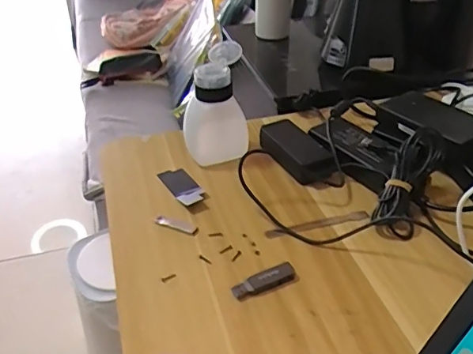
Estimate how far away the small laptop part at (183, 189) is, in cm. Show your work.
Edge pixels: (167, 170), (197, 202)
Real span: about 5.2 cm
Apparent span = sqrt((197 - 167)^2 + (202 - 170)^2) = 44 px
Focal length: about 500 px
Depth = focal length * real span / apparent span = 500 * 5.2 / 44 = 59.1 cm
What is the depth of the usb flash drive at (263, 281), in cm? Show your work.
Edge pixels: (232, 294), (294, 269)
Real span: about 6.2 cm
Apparent span = sqrt((294 - 232)^2 + (294 - 269)^2) = 67 px
Depth = focal length * real span / apparent span = 500 * 6.2 / 67 = 46.3 cm
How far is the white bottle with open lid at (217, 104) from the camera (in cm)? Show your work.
Edge pixels: (215, 44), (225, 162)
Real span: about 14.6 cm
Apparent span = sqrt((225 - 215)^2 + (162 - 44)^2) = 118 px
Depth = focal length * real span / apparent span = 500 * 14.6 / 118 = 61.9 cm
